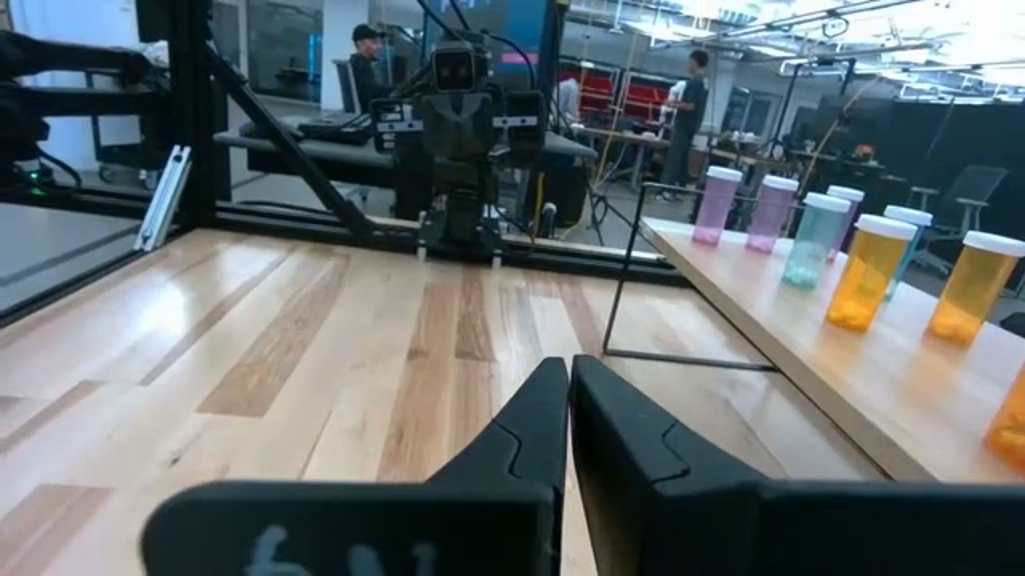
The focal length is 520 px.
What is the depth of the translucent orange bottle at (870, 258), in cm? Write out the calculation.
Physical span ~ 6.2 cm
Opposite edges: (838, 325), (889, 220)
Apparent span = sqrt((889 - 838)**2 + (325 - 220)**2) = 117 px
Depth = focal length * physical span / apparent span = 520 * 6.2 / 117 = 27.6 cm
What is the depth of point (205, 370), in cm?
40.9
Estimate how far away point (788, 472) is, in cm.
40.1
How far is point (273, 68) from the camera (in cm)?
392.0
